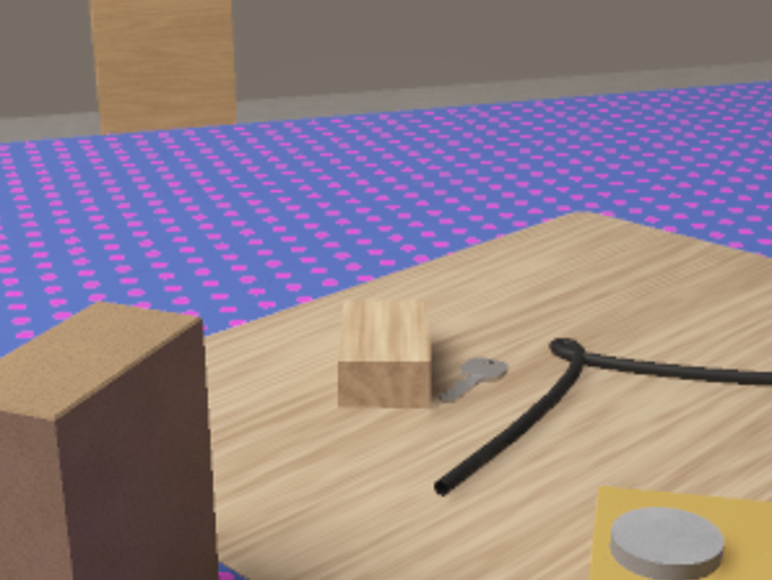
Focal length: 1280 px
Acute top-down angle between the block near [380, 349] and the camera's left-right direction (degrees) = 90
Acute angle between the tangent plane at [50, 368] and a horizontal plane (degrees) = 0
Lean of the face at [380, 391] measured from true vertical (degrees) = 0
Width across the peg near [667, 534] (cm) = 3.5
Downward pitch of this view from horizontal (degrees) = 20
